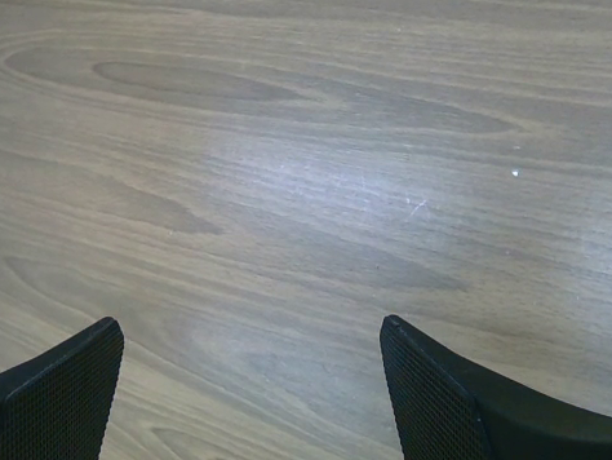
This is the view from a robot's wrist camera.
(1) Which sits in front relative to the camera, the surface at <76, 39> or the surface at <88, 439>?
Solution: the surface at <88, 439>
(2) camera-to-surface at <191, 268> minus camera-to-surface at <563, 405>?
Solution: ~8.2 inches
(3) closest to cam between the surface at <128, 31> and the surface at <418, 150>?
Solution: the surface at <418, 150>
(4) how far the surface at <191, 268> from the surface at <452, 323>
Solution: ~5.8 inches
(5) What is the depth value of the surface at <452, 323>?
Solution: ~9.2 inches
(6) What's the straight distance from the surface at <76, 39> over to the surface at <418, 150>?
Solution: ~9.8 inches
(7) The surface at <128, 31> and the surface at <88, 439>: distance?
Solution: ~11.1 inches
